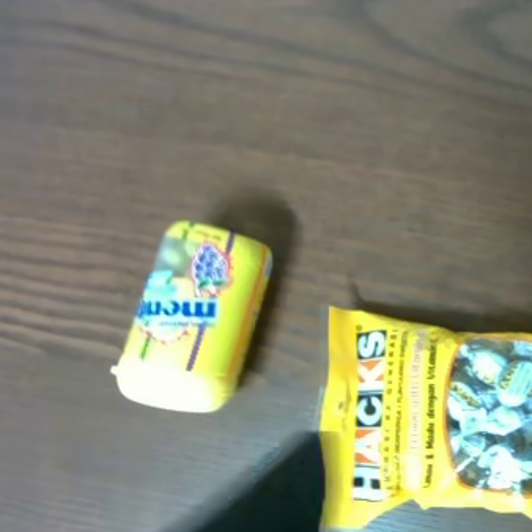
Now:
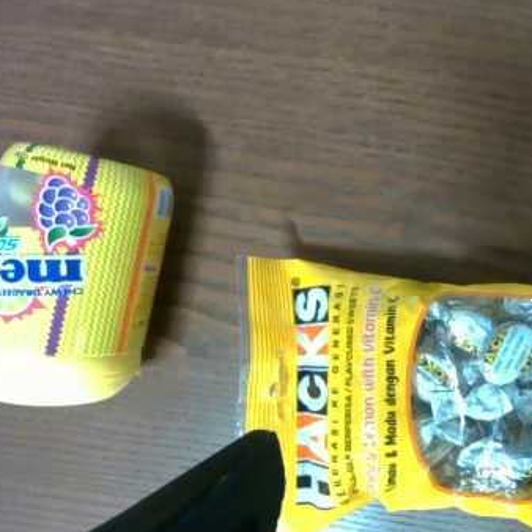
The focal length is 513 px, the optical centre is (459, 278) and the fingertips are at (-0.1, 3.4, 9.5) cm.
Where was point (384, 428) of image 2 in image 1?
[425, 436]
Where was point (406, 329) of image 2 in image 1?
[444, 362]
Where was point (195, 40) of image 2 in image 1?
[292, 153]
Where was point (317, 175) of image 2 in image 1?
[375, 251]
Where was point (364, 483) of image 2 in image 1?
[407, 481]
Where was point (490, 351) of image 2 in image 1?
[504, 380]
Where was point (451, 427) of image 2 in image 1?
[474, 439]
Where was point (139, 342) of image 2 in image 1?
[238, 370]
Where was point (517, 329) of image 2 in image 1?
[524, 365]
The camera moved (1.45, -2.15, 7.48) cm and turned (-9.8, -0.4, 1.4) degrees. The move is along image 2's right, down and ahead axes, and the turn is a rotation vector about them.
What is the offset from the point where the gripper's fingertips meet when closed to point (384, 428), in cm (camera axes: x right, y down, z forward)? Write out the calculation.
In image 1: (425, 436)
Lens distortion: small
With the camera's turn undone = (425, 436) rotated by (9.8, 0.4, -1.4) degrees = (432, 345)
Shift in y = 345 − 428 = -83 px
Pixels from centre = 345 − 278 = 67 px
Depth = (focal length × move down − pixels from centre × move ahead) ÷ shift = (513 × (-2.15) − 67 × 7.48) ÷ (-83) = (-1102.95 − 501.16) ÷ (-83) = -1604.11 ÷ (-83) = 19.3 cm
Right of the camera = (x − centre x) × depth ÷ focal length = (384 − 459) × 19.3 ÷ 513 = -2.8 cm
Down from the camera = (y − centre y) × depth ÷ focal length = (428 − 278) × 19.3 ÷ 513 = 5.6 cm
Offset = (right, down, depth) − fingertips = (-2.8, 5.6, 19.3) − (-0.1, 3.4, 9.5) = (-2.7, 2.2, 9.8) cm
Would the fingertips close on that exact spot? no
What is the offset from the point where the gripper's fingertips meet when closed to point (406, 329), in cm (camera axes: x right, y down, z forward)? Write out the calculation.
In image 1: (444, 362)
Lens distortion: small
With the camera's turn undone = (444, 362) rotated by (9.8, 0.4, -1.4) degrees = (449, 274)
Shift in y = 274 − 329 = -55 px
Pixels from centre = 274 − 278 = -4 px
Depth = (focal length × move down − pixels from centre × move ahead) ÷ shift = (513 × (-2.15) − (-4) × 7.48) ÷ (-55) = (-1102.95 − (-29.92)) ÷ (-55) = -1073.03 ÷ (-55) = 19.5 cm
Right of the camera = (x − centre x) × depth ÷ focal length = (406 − 459) × 19.5 ÷ 513 = -2.0 cm
Down from the camera = (y − centre y) × depth ÷ focal length = (329 − 278) × 19.5 ÷ 513 = 1.9 cm
Offset = (right, down, depth) − fingertips = (-2.0, 1.9, 19.5) − (-0.1, 3.4, 9.5) = (-1.9, -1.5, 10.0) cm
Would the fingertips close on that exact spot? no
